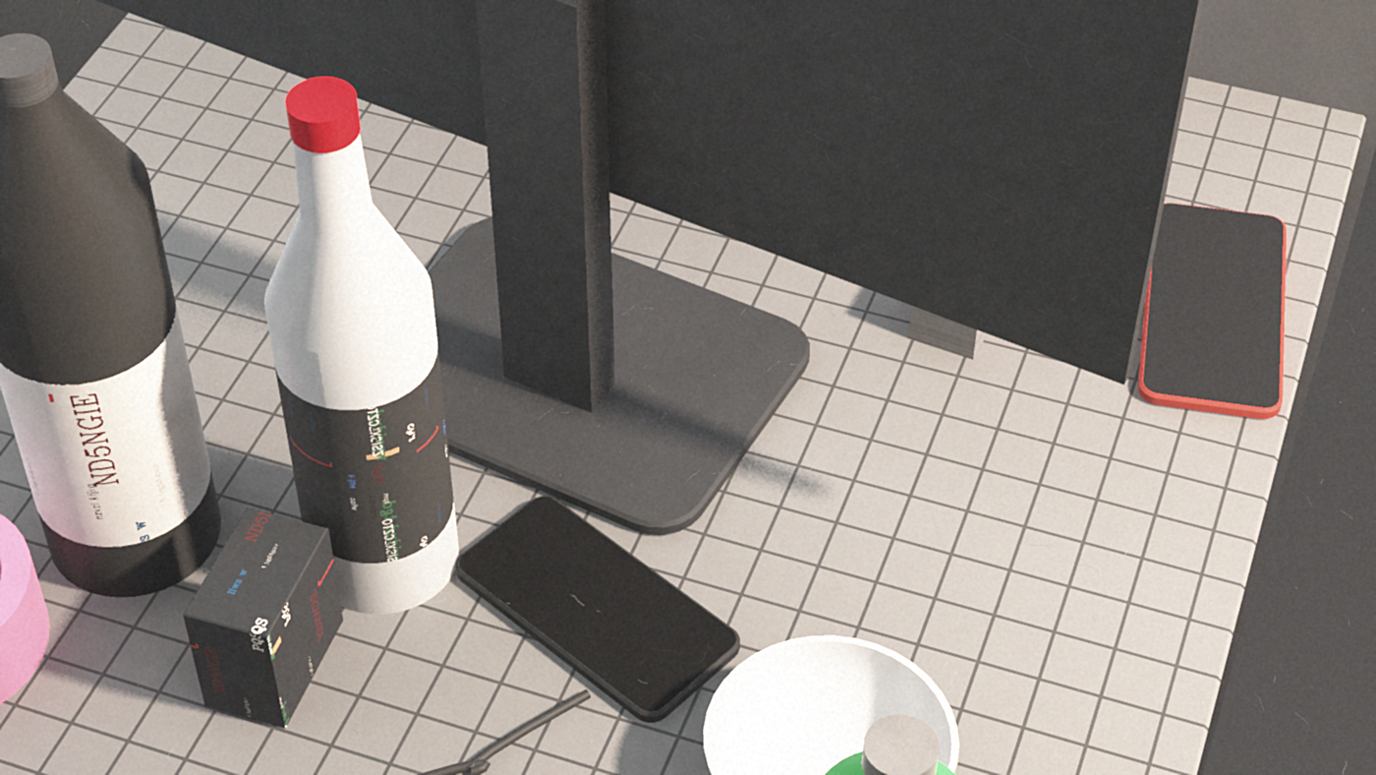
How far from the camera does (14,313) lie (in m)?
1.07

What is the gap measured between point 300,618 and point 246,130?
1.392 feet

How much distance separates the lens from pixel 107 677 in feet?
3.87

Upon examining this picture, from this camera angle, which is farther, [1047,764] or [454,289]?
[454,289]

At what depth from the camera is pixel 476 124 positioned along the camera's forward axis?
1.22 meters

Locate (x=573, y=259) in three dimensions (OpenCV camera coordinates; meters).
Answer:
(-0.058, -0.064, 1.211)

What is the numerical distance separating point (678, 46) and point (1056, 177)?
18.8 centimetres

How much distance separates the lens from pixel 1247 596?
71.30 inches

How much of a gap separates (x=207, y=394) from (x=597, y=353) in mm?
219

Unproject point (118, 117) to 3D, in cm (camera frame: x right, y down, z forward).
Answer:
(-34.8, -16.5, 147.0)

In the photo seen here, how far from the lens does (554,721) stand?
116.2cm

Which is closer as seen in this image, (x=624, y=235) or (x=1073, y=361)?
(x=1073, y=361)

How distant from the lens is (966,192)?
1.08m

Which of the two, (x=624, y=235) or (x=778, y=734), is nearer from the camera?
(x=778, y=734)

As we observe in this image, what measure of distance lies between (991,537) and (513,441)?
0.26m

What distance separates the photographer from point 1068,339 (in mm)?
1114

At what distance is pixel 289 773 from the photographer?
3.743 ft
